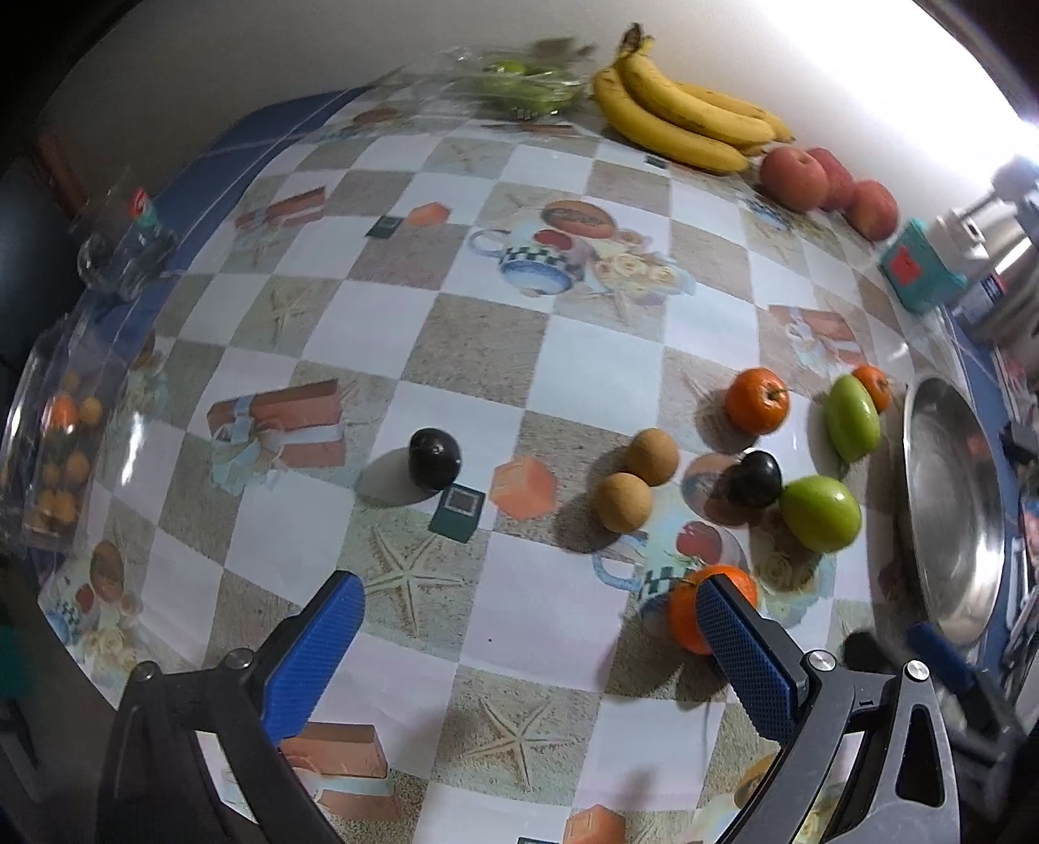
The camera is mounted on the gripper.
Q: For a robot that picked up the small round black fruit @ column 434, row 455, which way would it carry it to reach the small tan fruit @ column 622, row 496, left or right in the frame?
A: right
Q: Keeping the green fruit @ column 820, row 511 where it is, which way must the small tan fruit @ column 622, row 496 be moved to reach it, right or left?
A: right
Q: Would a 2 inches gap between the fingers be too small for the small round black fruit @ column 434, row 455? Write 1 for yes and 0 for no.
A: 0
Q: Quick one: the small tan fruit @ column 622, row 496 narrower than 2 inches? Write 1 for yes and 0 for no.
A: 1
